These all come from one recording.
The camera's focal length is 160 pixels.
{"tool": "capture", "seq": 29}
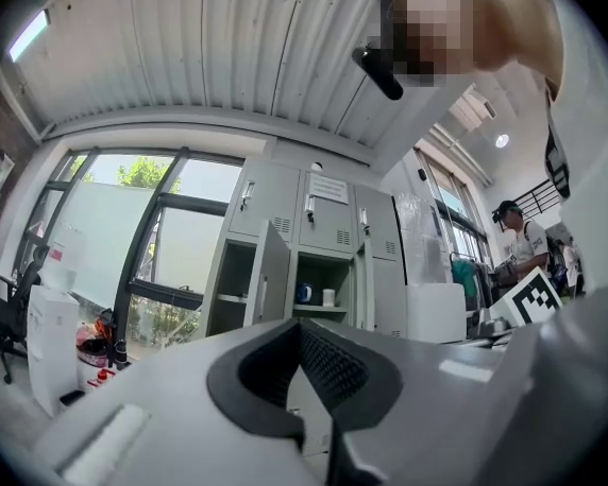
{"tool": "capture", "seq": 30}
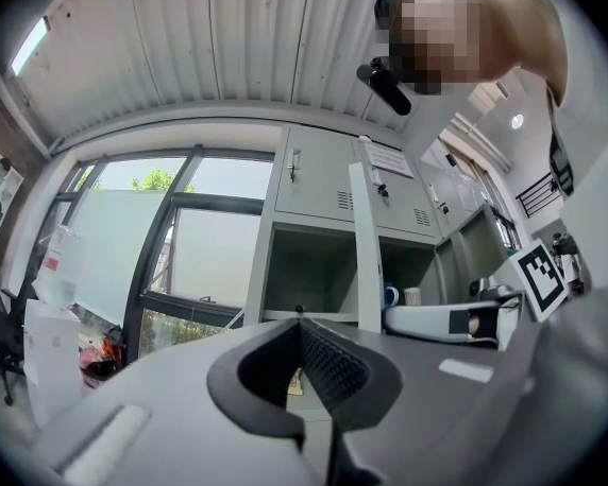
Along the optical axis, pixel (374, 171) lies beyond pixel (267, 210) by 0.4 feet.
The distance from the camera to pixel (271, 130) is 4.3 feet.
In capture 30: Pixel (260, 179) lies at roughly 4.7 feet from the camera.
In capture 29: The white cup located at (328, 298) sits 2.2 feet from the camera.
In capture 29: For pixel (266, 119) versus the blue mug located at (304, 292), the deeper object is pixel (266, 119).
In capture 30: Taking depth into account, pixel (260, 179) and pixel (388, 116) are 5.0 feet apart.
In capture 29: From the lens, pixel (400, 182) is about 6.4 feet away.
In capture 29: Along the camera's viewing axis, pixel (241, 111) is 4.4 feet out.
